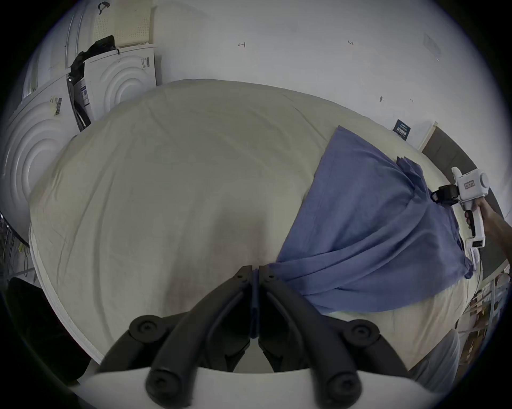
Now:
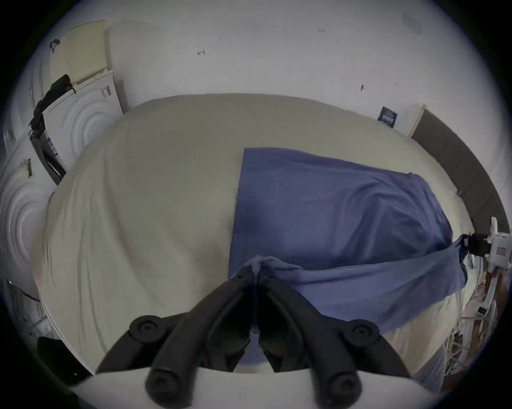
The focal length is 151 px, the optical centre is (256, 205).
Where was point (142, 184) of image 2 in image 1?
[197, 119]
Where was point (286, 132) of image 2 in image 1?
[318, 114]
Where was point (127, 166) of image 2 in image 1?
[176, 110]
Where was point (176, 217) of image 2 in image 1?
[236, 138]
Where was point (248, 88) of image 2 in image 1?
[279, 83]
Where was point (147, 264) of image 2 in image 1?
[202, 164]
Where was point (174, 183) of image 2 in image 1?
[231, 121]
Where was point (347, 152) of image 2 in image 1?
[366, 138]
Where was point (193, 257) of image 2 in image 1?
[255, 162]
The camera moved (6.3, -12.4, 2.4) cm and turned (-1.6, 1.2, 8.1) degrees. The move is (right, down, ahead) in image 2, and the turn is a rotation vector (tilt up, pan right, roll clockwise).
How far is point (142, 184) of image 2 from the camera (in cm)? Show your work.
Match in image 1: (197, 119)
Lens distortion: too large to triangulate
Depth ≈ 23.0 cm
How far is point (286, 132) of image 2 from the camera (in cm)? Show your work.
Match in image 1: (318, 114)
Lens distortion: too large to triangulate
Depth ≈ 36.1 cm
